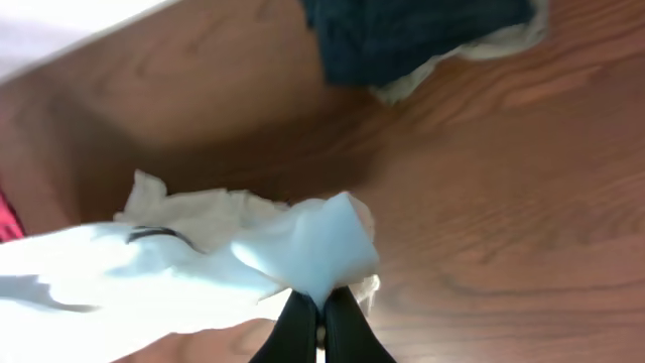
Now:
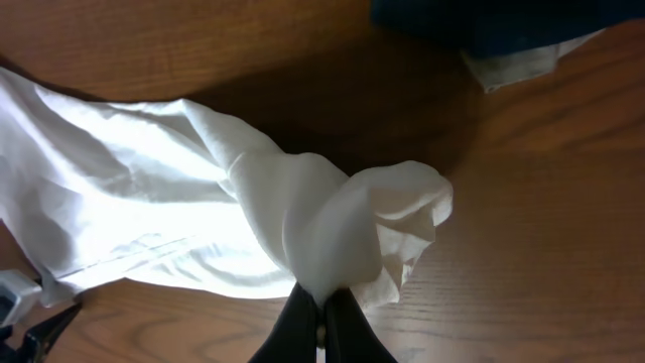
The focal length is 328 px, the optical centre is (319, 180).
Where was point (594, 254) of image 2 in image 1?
[474, 181]
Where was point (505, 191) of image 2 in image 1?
[416, 157]
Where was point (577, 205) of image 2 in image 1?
[455, 155]
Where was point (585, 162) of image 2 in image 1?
[449, 131]
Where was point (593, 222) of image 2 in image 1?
[466, 162]
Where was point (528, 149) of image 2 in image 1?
[419, 132]
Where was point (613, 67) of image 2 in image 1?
[442, 85]
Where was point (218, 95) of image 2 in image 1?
[245, 142]
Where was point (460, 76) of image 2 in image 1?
[375, 104]
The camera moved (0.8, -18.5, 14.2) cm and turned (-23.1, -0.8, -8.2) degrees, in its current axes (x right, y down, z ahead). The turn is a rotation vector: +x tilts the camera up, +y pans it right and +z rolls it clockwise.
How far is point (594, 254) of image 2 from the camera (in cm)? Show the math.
Match in image 1: (474, 181)
Lens distortion: small
Corrected for the turn = (474, 181) rotated by (23.1, 0.8, 8.2) degrees = (499, 67)
Parallax in y = 67 - 254 = -187 px
Pixels from centre = 67 - 180 = -113 px
Depth = (focal length * move down - pixels from centre * move ahead) / parallax = (328 * (-18.5) - (-113) * 14.2) / (-187) = (-6068 - (-1604.6)) / (-187) = -4463.4 / (-187) = 23.9 cm
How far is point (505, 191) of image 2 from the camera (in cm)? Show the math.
Match in image 1: (416, 157)
Lens distortion: small
Corrected for the turn = (416, 157) rotated by (23.1, 0.8, 8.2) degrees = (445, 29)
Parallax in y = 29 - 191 = -162 px
Pixels from centre = 29 - 180 = -151 px
Depth = (focal length * move down - pixels from centre * move ahead) / parallax = (328 * (-18.5) - (-151) * 14.2) / (-162) = (-6068 - (-2144.2)) / (-162) = -3923.8 / (-162) = 24.2 cm
